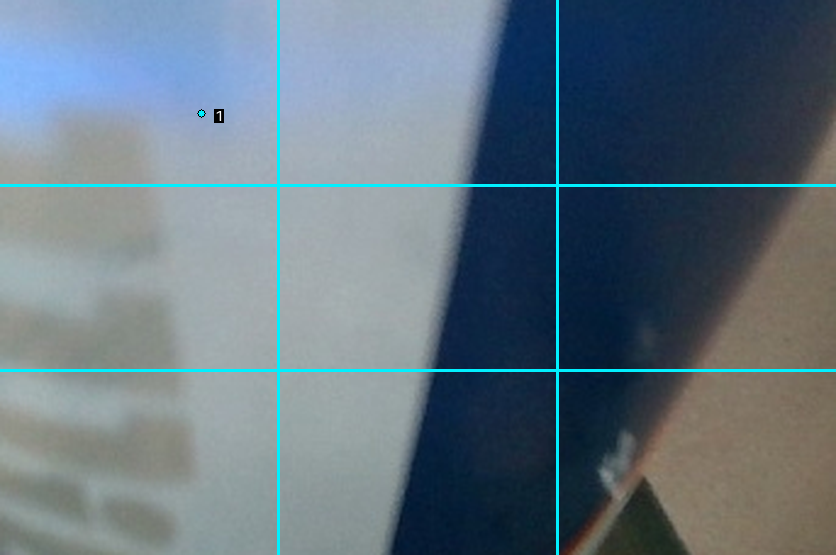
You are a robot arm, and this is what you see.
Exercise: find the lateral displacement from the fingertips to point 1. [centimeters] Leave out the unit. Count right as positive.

-0.8

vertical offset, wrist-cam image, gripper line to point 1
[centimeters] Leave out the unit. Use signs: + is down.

-7.4

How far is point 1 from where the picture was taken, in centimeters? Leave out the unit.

10.1

